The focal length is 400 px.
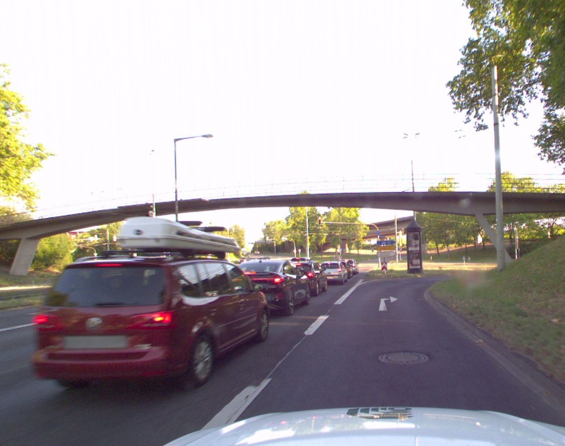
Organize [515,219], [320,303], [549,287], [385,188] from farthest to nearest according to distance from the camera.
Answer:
[515,219] > [385,188] > [320,303] > [549,287]

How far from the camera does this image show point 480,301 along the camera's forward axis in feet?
33.6

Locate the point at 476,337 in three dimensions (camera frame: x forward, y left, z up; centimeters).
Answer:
(644, -347, -203)

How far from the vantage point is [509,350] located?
500cm

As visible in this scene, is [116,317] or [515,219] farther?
[515,219]

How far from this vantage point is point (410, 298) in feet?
46.5

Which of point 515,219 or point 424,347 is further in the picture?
point 515,219

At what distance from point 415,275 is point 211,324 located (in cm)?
2974

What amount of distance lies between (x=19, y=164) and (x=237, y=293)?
1949 inches

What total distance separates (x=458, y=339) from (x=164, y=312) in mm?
4866

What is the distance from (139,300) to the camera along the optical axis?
15.6 ft

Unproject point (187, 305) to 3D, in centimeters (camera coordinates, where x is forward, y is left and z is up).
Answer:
(509, 108, -99)

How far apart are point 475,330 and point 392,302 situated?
21.0 feet

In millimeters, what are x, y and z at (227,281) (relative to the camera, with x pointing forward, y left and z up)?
(6422, 784, -894)

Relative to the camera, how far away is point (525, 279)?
479 inches

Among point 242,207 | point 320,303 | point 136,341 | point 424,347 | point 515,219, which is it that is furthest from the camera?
point 515,219

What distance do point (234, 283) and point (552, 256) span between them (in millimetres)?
13071

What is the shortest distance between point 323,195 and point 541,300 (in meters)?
22.2

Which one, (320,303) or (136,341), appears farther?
(320,303)

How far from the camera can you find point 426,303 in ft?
40.3

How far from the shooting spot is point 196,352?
16.9ft

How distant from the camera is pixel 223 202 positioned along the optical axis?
119ft

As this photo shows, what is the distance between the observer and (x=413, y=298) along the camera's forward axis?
562 inches
